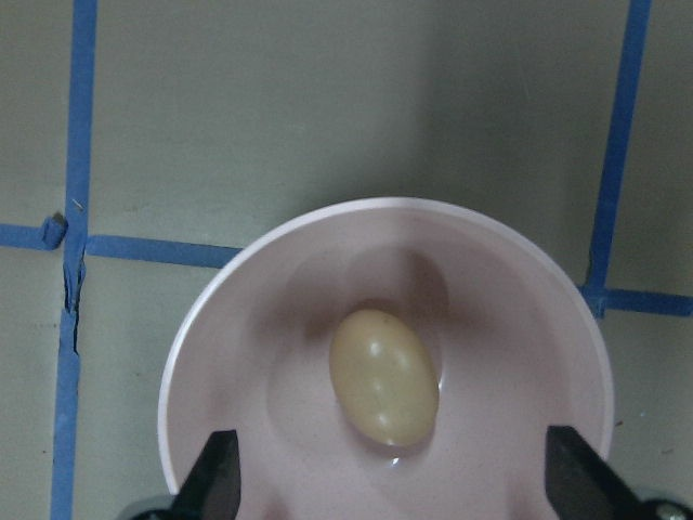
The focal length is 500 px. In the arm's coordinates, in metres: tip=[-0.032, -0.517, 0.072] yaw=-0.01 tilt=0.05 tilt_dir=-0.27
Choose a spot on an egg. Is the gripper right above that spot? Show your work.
Egg: at (383, 378)
Where the gripper would land: (377, 399)
Error right in the picture ≈ 0.003 m
Error up in the picture ≈ 0.008 m
Picture right, in the arm's axes = (cos(yaw), sin(yaw)) = (cos(-0.01), sin(-0.01)) = (1.000, -0.010)
Picture up, in the arm's axes = (-sin(yaw), cos(yaw)) = (0.010, 1.000)
Move = error right * picture right + error up * picture up = 0.003 * (1.000, -0.010) + 0.008 * (0.010, 1.000) = (0.003, 0.008) m
New position = tip + move = (-0.032, -0.517) + (0.003, 0.008) = (-0.029, -0.509) m
Distance to move = sqrt(0.003^2 + 0.008^2) = 0.009 m
Lined up (within 0.02 m)? 0.009 < 0.02, so yes
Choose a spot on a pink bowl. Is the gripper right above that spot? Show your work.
Pink bowl: at (509, 330)
Where the gripper would land: (377, 399)
Error right in the picture ≈ 0.055 m
Error up in the picture ≈ 0.025 m
Picture right, in the arm's axes = (cos(yaw), sin(yaw)) = (cos(-0.01), sin(-0.01)) = (1.000, -0.010)
Picture up, in the arm's axes = (-sin(yaw), cos(yaw)) = (0.010, 1.000)
Move = error right * picture right + error up * picture up = 0.055 * (1.000, -0.010) + 0.025 * (0.010, 1.000) = (0.055, 0.024) m
New position = tip + move = (-0.032, -0.517) + (0.055, 0.024) = (0.023, -0.493) m
Distance to move = sqrt(0.055^2 + 0.024^2) = 0.060 m
Lined up (within 0.02 m)? 0.060 >= 0.02, so no
